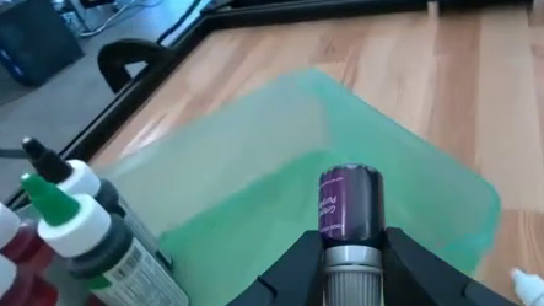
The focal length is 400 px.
Prompt: Depth to the point at (243, 262), please. A rough figure will do.
Response: 262mm

Prompt: Depth to the point at (205, 75), please. A rough figure will do.
Response: 487mm

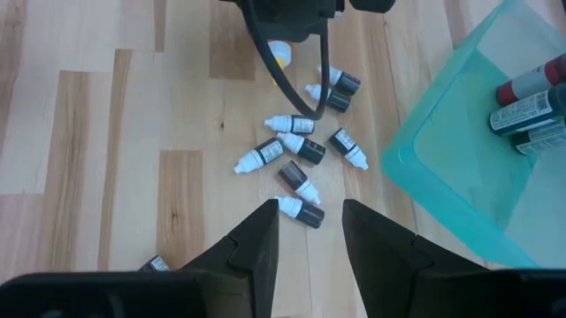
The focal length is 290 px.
Prompt: Depth to the point at (146, 215), please. A rough figure will do.
Response: 245mm

Prompt: Depth to the point at (339, 27), please. A rough figure will do.
Response: 338mm

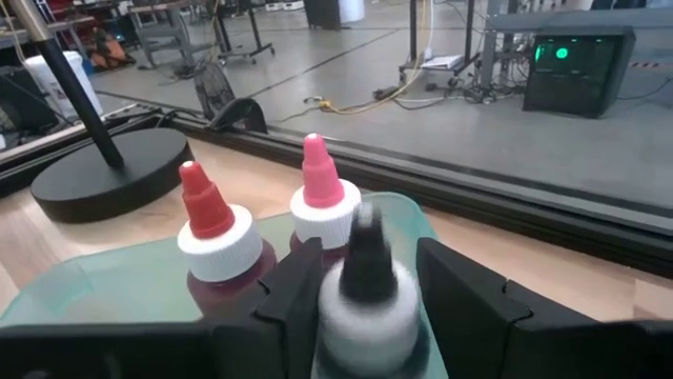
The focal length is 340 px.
Prompt: Depth to the point at (191, 256), please. A rough figure will do.
Response: 115mm

Prompt: Depth to the point at (113, 143), please. A rough figure will do.
Response: 353mm

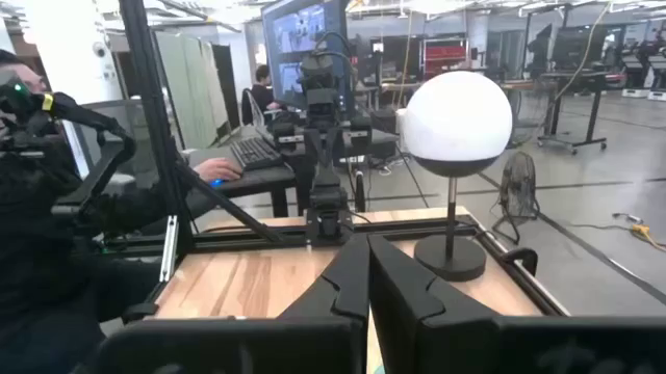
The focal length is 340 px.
Prompt: Depth to the point at (594, 89), please. A rough figure will do.
Response: 4431mm

Prompt: Depth to the point at (382, 22), please. A rough figure will do.
Response: 4205mm

